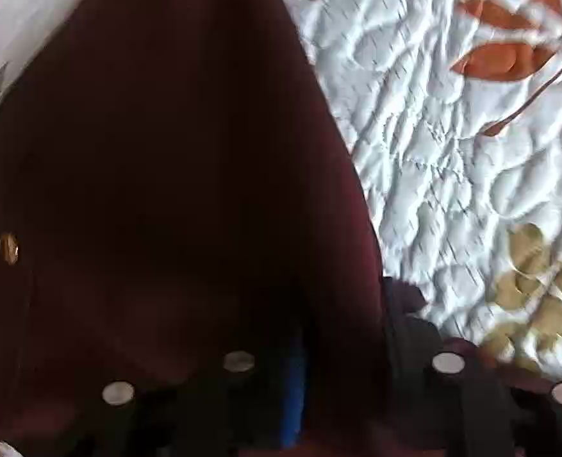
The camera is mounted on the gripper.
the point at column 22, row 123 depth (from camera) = 19 cm.
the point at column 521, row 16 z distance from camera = 13 cm.
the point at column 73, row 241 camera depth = 19 cm.
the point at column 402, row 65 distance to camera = 15 cm.
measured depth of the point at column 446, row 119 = 15 cm.
